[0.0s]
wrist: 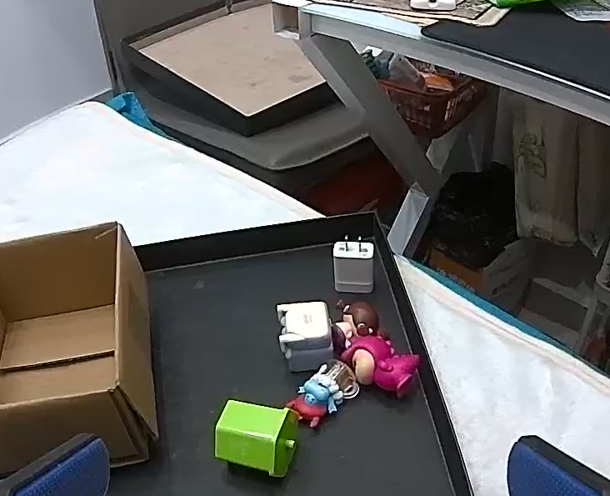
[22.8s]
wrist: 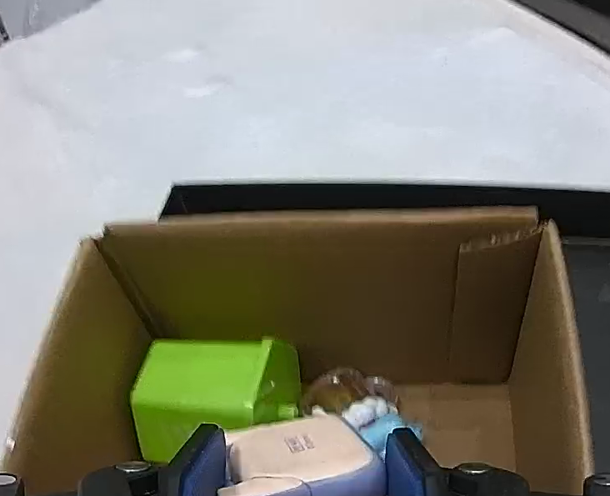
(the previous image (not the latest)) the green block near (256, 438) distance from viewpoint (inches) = 17
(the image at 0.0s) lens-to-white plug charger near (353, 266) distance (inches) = 23
